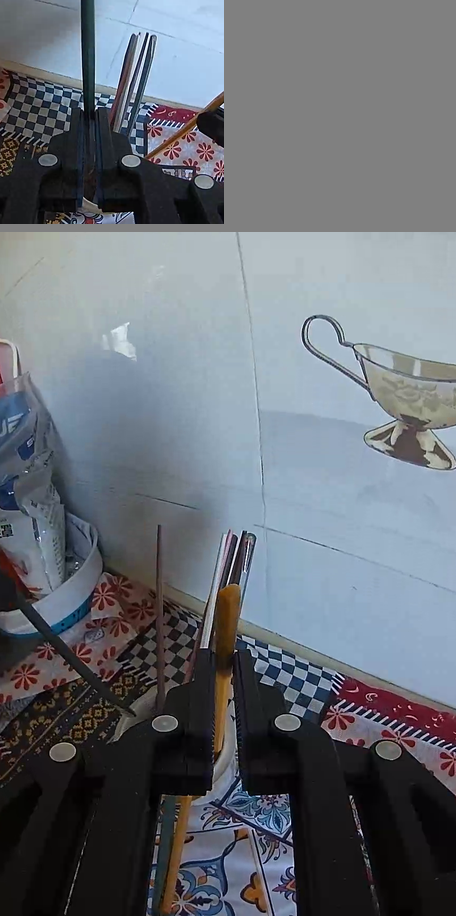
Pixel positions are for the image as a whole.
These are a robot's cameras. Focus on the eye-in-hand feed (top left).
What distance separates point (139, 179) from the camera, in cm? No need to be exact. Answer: 8
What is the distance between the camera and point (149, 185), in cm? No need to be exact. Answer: 7
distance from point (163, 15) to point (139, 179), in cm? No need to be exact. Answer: 23
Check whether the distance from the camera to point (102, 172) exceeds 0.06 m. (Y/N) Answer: Y
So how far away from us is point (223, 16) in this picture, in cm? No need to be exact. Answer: 25
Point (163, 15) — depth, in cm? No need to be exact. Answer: 26
